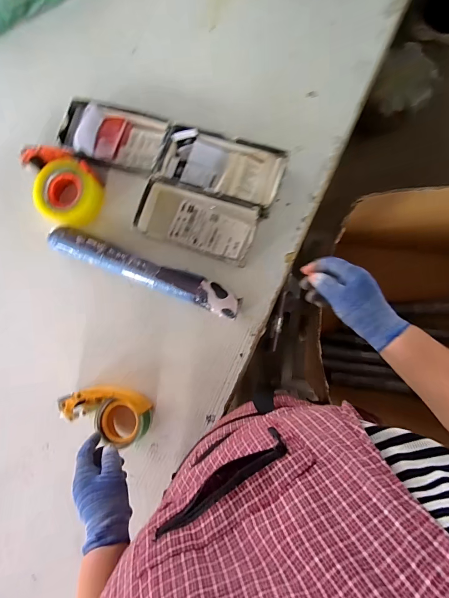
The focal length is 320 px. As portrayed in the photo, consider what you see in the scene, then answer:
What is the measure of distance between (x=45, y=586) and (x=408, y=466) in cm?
69.2

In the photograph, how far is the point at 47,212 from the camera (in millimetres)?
599

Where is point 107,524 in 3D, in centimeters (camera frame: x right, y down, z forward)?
(-15.0, 28.8, 40.8)

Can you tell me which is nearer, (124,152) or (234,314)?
(234,314)

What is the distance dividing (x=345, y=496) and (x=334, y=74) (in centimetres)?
66.6

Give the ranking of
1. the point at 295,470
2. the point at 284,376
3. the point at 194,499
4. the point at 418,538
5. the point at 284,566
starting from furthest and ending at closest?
the point at 284,376 → the point at 194,499 → the point at 295,470 → the point at 284,566 → the point at 418,538

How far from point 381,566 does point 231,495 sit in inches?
4.35

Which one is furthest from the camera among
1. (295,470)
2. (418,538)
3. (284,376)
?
(284,376)

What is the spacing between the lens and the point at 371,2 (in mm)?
567

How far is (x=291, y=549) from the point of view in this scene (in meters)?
0.208

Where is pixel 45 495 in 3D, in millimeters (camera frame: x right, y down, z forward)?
(-336, 369, 599)

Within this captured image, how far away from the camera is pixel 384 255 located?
4.933ft

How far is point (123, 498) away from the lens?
44.0 cm

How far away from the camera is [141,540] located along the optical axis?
10.44 inches

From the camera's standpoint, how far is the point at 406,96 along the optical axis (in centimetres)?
119.9

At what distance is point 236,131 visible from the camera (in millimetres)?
629

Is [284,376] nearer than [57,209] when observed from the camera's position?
No

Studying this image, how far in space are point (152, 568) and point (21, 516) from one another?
524 millimetres

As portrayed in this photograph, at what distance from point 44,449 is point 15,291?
31.9cm

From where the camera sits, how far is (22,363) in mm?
645

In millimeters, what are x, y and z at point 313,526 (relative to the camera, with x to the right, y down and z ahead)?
(59, 151, 212)

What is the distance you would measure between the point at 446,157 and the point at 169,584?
2.542 metres
